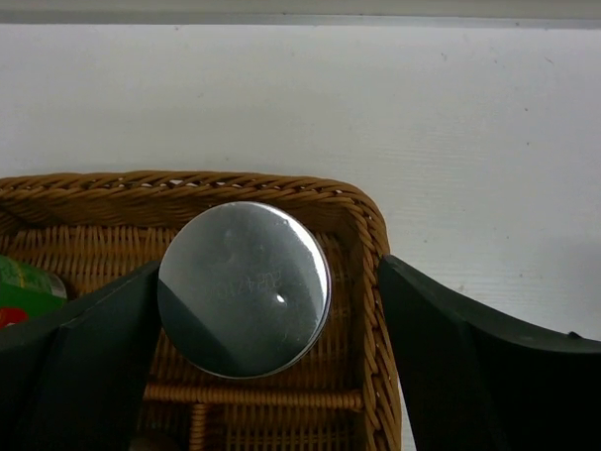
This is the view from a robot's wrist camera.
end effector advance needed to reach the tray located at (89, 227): 10.4 cm
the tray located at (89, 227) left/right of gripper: Left
